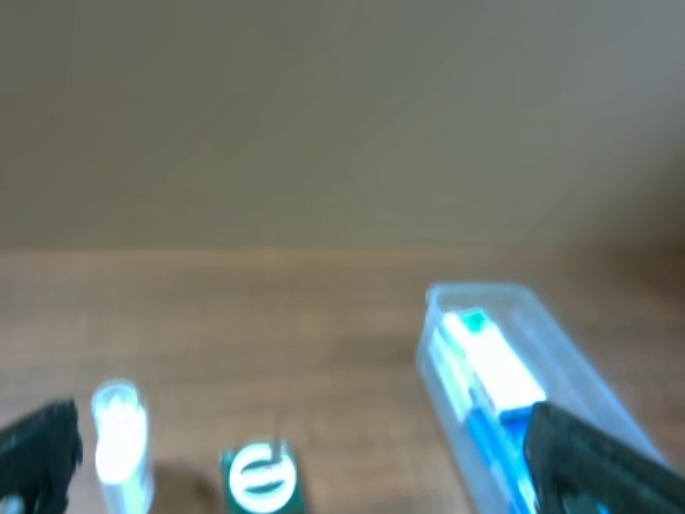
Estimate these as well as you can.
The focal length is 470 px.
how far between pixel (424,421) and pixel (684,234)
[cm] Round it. Just about 61 centimeters.
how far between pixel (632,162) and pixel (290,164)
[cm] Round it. Just about 48 centimeters.
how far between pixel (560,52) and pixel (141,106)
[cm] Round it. Just about 46 centimeters.
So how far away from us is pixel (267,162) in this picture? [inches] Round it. Pixel (267,162) sits about 22 inches away.
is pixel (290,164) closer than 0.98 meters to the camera Yes
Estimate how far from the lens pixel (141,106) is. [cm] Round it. Depth: 47 centimeters.
